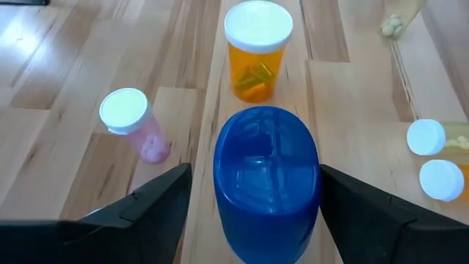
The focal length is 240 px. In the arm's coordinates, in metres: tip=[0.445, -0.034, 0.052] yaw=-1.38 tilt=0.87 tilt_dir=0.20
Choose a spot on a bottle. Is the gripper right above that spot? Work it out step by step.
Bottle: at (127, 117)
Where the gripper would land: (257, 175)
Offset right in the image ≈ -0.069 m
Offset up in the image ≈ 0.034 m
Image right, in the arm's axes = (cos(yaw), sin(yaw)) = (cos(-1.38), sin(-1.38)) = (0.190, -0.982)
Image up, in the arm's axes = (-sin(yaw), cos(yaw)) = (0.982, 0.190)
Move = offset right · image right + offset up · image up = -0.069 · (0.190, -0.982) + 0.034 · (0.982, 0.190) = (0.020, 0.074) m
New position = tip + move = (0.445, -0.034) + (0.020, 0.074) = (0.465, 0.040) m
Distance to move = √(0.020² + 0.074²) = 0.077 m
Lined up (within 0.02 m)? 0.077 ≥ 0.02, so no
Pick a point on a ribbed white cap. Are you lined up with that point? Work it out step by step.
Ribbed white cap: at (258, 19)
Where the gripper would land: (257, 175)
Offset right in the image ≈ 0.004 m
Offset up in the image ≈ 0.107 m
Image right, in the arm's axes = (cos(yaw), sin(yaw)) = (cos(-1.38), sin(-1.38)) = (0.190, -0.982)
Image up, in the arm's axes = (-sin(yaw), cos(yaw)) = (0.982, 0.190)
Move = offset right · image right + offset up · image up = 0.004 · (0.190, -0.982) + 0.107 · (0.982, 0.190) = (0.106, 0.016) m
New position = tip + move = (0.445, -0.034) + (0.106, 0.016) = (0.551, -0.018) m
Distance to move = √(0.106² + 0.016²) = 0.107 m
Lined up (within 0.02 m)? 0.107 ≥ 0.02, so no
